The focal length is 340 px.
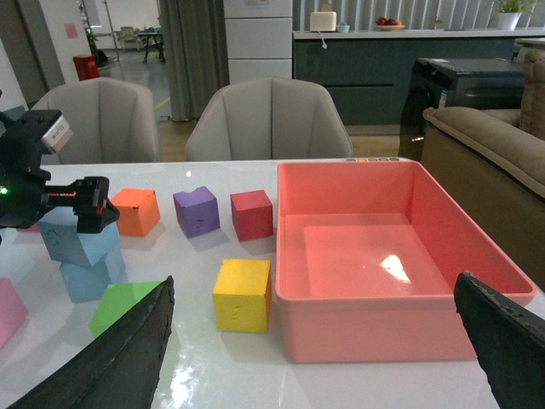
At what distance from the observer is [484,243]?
0.385 m

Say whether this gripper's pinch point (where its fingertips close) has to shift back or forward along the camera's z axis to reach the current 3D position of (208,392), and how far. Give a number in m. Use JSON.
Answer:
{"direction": "forward", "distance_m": 0.244}

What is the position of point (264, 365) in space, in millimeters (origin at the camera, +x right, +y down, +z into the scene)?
(-9, 172, 369)

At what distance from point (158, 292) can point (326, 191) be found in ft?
1.754

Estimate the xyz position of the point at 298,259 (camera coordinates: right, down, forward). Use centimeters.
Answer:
(3.9, 7.8, 52.3)

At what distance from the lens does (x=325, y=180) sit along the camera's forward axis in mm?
597

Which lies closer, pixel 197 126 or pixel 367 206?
pixel 367 206

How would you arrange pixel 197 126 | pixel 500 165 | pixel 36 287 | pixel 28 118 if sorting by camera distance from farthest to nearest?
1. pixel 500 165
2. pixel 197 126
3. pixel 36 287
4. pixel 28 118

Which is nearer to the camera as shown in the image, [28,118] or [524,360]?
[524,360]

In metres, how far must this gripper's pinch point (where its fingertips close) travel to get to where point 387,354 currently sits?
0.311

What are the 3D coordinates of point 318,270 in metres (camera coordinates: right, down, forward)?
(0.068, 0.091, 0.500)

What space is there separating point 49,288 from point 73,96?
80.7 cm

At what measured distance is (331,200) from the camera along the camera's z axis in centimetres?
61.6

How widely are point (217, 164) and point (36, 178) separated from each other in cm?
55.3

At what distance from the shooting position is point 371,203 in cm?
61.9

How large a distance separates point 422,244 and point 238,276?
0.316 m

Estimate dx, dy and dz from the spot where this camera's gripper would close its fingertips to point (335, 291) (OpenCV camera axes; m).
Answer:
(0.078, 0.091, 0.361)

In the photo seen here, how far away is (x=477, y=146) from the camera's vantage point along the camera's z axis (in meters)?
1.299

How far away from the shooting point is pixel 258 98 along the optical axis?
1.049 meters

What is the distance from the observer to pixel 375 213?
629 mm

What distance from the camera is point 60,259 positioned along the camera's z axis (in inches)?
16.75

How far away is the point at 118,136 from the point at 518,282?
105.6 cm

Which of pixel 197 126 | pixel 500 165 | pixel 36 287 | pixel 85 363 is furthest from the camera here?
pixel 500 165

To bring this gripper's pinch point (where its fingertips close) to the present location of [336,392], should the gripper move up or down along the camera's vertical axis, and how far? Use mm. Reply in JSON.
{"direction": "down", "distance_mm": 164}

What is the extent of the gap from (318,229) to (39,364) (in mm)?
424

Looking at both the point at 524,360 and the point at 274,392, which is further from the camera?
the point at 274,392

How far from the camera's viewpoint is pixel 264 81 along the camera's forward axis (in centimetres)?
105.4
